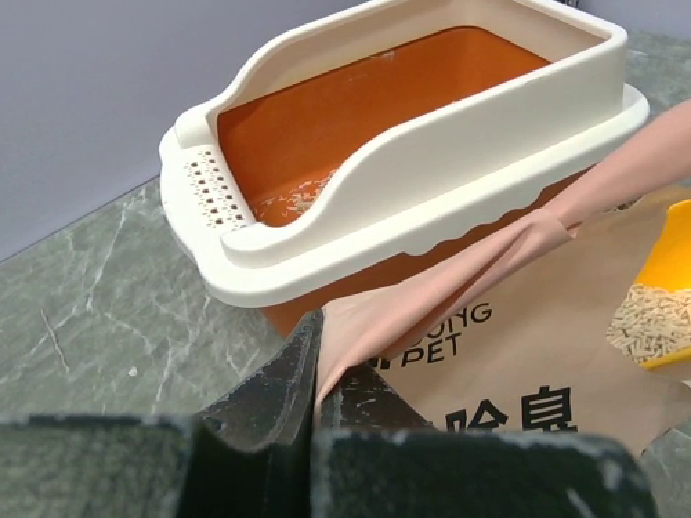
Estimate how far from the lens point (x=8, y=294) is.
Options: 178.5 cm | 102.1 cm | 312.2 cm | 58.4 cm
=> 58.4 cm
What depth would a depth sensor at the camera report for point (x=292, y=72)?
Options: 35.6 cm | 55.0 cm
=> 55.0 cm
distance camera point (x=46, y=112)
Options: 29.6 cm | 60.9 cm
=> 60.9 cm
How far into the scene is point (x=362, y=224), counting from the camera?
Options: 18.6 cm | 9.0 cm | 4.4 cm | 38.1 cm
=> 38.1 cm
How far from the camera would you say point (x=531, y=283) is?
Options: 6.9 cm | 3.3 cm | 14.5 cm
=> 14.5 cm
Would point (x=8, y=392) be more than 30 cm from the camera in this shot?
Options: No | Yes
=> Yes
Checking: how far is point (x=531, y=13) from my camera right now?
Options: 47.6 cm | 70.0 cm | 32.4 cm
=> 47.6 cm
